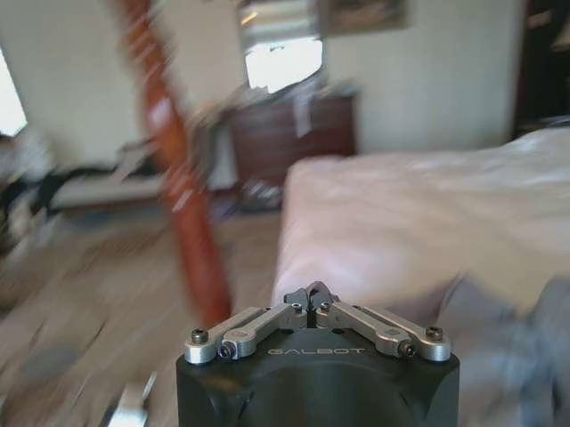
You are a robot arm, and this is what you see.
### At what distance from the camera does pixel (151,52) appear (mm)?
551 millimetres.

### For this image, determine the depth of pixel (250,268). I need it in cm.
212.4 centimetres.

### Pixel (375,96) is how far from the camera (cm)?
346.0 centimetres.

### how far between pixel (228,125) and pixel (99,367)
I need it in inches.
86.6 inches.

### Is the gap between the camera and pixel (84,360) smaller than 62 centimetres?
No.

